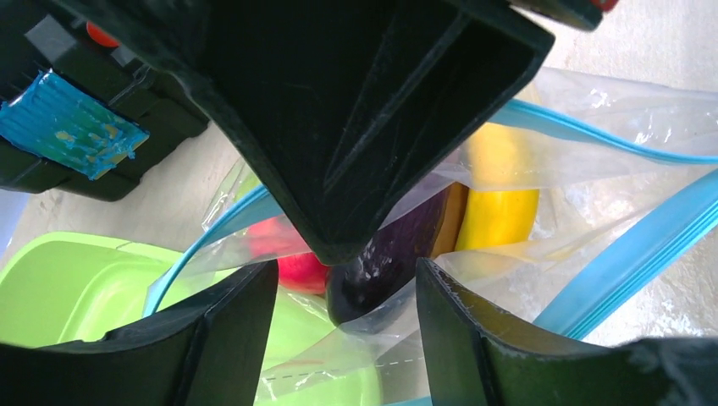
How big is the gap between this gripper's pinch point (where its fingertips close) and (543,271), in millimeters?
175

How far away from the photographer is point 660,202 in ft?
0.839

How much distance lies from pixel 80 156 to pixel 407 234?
29.9cm

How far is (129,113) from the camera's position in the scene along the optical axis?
12.16 inches

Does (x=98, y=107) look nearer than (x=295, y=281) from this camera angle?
No

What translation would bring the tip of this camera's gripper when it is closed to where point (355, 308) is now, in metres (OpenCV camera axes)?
(0.003, 0.024, 0.023)

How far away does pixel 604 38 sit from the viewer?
0.304m

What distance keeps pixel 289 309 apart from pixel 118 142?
21.0cm

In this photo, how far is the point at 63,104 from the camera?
27.5cm

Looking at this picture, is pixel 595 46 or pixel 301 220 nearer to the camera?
pixel 301 220

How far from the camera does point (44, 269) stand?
32.5cm

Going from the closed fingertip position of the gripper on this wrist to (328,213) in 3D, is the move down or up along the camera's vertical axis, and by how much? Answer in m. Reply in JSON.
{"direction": "up", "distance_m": 0.022}

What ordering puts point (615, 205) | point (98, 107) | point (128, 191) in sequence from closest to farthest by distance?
point (615, 205) < point (98, 107) < point (128, 191)

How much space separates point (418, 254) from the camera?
180mm

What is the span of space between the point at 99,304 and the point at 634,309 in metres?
0.468

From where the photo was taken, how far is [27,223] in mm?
445

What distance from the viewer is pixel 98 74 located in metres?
0.276

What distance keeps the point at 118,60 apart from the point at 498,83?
0.318 m

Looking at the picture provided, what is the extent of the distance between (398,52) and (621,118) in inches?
11.40

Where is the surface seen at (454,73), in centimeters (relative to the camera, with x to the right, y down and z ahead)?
(1.9, -2.7, 7.6)

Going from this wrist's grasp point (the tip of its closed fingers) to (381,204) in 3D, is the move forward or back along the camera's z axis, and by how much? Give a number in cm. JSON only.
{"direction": "back", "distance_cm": 4.8}

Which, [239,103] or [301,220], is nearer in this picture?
[239,103]

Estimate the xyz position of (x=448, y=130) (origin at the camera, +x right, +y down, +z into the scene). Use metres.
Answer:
(0.019, -0.017, 0.083)

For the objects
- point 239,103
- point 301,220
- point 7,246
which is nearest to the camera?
point 239,103

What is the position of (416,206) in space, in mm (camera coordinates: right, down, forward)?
(25, 1, 177)

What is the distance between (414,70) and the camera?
66 mm

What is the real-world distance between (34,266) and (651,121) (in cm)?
52.3
